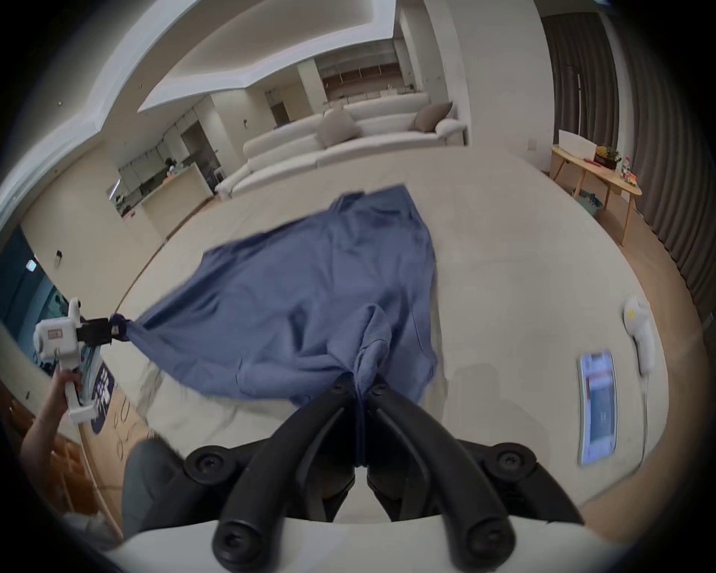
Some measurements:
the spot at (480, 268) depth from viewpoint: 30 centimetres
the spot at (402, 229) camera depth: 38 centimetres
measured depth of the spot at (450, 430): 17 centimetres
